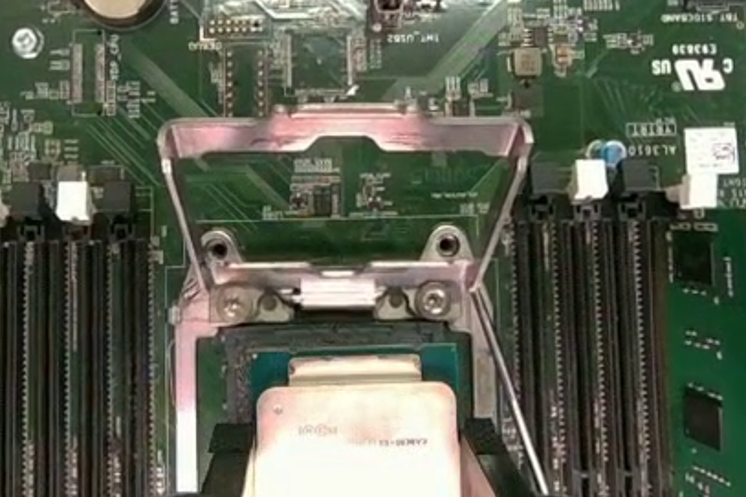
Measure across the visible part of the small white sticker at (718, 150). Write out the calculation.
Physical size ≈ 1.3 cm
Edges: (686, 150), (737, 150)
Size in the image = 737 − 686 = 51 px
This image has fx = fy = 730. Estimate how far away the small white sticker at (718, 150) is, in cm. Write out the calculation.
Depth = focal length × physical size ÷ size in the image = 730 × 1.3 ÷ 51 = 18.6 cm
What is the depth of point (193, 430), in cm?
17.0
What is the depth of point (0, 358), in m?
0.170
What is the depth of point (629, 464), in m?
0.168
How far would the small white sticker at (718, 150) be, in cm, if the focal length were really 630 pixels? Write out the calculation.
Depth = focal length × physical size ÷ size in the image = 630 × 1.3 ÷ 51 = 16.1 cm
